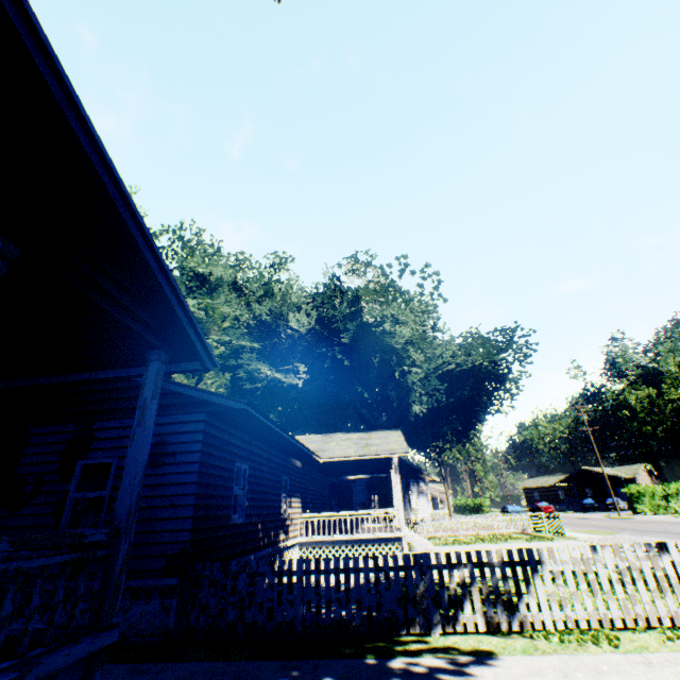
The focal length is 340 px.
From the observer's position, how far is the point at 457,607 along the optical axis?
6.28 meters

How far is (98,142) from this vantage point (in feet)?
11.6

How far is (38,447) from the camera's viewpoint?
857 centimetres

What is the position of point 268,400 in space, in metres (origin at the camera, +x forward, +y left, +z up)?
(34.53, 7.28, -6.10)

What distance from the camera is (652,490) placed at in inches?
1437

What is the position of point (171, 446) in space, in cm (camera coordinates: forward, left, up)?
(817, 405, -257)

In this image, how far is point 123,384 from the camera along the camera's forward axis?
9086 millimetres

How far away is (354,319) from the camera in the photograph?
26328 mm

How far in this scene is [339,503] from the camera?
29719 millimetres

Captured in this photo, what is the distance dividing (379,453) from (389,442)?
222 centimetres

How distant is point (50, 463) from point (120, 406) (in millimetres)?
1996

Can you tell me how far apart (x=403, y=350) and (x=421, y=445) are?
979cm

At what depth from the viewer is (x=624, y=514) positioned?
127 feet

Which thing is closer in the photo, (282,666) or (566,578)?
(282,666)

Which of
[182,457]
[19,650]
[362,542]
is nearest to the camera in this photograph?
[19,650]

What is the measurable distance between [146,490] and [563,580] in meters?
11.3

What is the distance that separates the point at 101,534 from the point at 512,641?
660cm

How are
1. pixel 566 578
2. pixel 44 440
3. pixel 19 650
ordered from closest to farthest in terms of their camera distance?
1. pixel 19 650
2. pixel 566 578
3. pixel 44 440

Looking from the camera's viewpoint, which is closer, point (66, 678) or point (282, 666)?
point (66, 678)

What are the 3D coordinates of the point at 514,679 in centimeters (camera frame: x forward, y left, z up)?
(451, -232, -450)

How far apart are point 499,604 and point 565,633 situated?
42.4 inches

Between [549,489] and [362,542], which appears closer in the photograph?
[362,542]

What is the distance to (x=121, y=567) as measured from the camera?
4.07 metres
